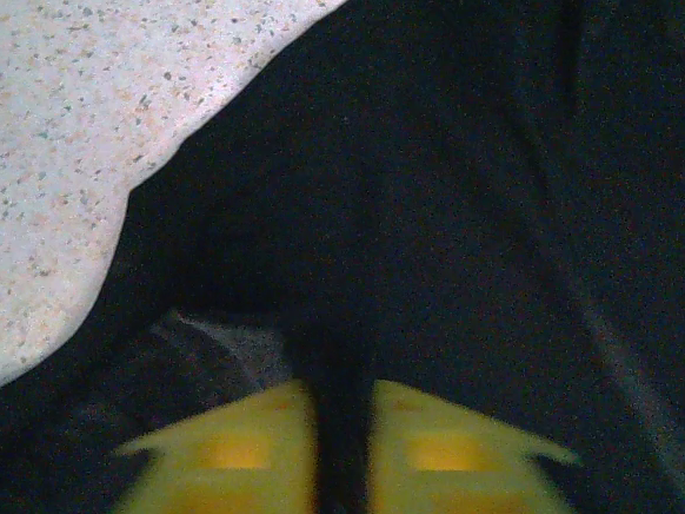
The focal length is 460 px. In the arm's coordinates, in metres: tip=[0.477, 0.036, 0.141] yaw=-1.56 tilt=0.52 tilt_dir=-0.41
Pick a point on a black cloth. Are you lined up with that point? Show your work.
Black cloth: at (463, 171)
Spot straight below the gripper: (283, 309)
Error right in the image ≈ 0.090 m
Error up in the image ≈ 0.066 m
Image right, in the arm's axes = (cos(yaw), sin(yaw)) = (cos(-1.56), sin(-1.56)) = (0.011, -1.000)
Image up, in the arm's axes = (-sin(yaw), cos(yaw)) = (1.000, 0.011)
Move = error right × image right + error up × image up = 0.090 × (0.011, -1.000) + 0.066 × (1.000, 0.011) = (0.067, -0.089) m
Target = tip + move = (0.477, 0.036) + (0.067, -0.089) = (0.544, -0.053) m
Distance to move = √(0.067² + (-0.089)²) = 0.111 m
Lined up (within 0.02 m)? 0.111 ≥ 0.02, so no
